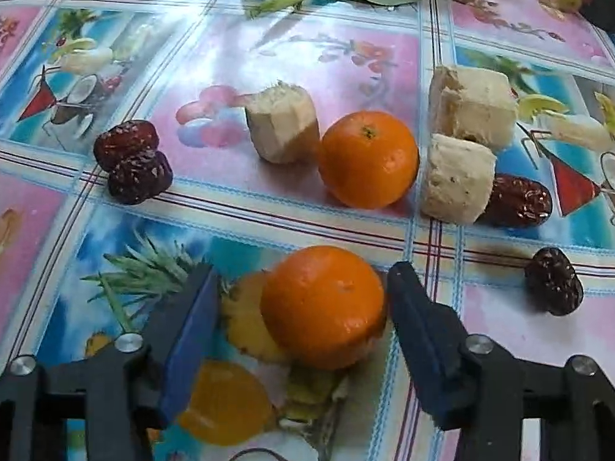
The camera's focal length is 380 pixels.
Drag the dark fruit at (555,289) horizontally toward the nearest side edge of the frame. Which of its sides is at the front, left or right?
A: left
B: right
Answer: B
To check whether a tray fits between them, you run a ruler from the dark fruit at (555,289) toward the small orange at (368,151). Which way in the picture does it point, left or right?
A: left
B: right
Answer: A
